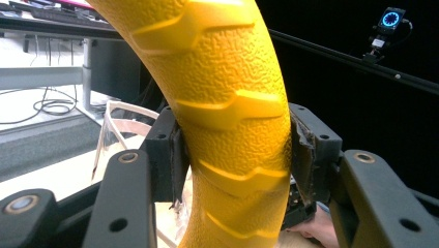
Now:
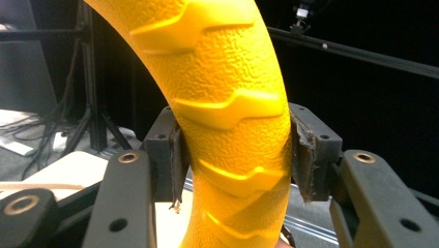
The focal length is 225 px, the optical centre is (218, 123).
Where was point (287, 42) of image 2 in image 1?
[357, 69]
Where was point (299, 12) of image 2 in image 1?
[375, 42]
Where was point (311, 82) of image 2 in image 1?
[376, 109]
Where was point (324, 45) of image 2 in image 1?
[397, 76]
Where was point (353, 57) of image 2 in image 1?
[429, 91]
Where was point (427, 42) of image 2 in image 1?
out of view
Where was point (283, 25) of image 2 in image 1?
[355, 52]
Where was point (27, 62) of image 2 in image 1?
[126, 58]
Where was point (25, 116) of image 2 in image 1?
[112, 100]
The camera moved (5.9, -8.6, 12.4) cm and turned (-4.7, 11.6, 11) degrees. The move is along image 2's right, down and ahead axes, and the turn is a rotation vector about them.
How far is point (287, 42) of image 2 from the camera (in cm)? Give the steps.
Match in image 1: (357, 69)
Lens distortion: small
With the camera's turn undone = (357, 69) rotated by (4.7, -11.6, -11) degrees = (290, 35)
Shift in y = 35 - 42 = -7 px, too small to triangulate
Estimated depth ≈ 100.1 cm
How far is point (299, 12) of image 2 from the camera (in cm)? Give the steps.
Match in image 1: (375, 42)
Lens distortion: small
With the camera's turn undone = (375, 42) rotated by (4.7, -11.6, -11) degrees = (301, 7)
Shift in y = 7 - 12 = -5 px, too small to triangulate
Estimated depth ≈ 96.7 cm
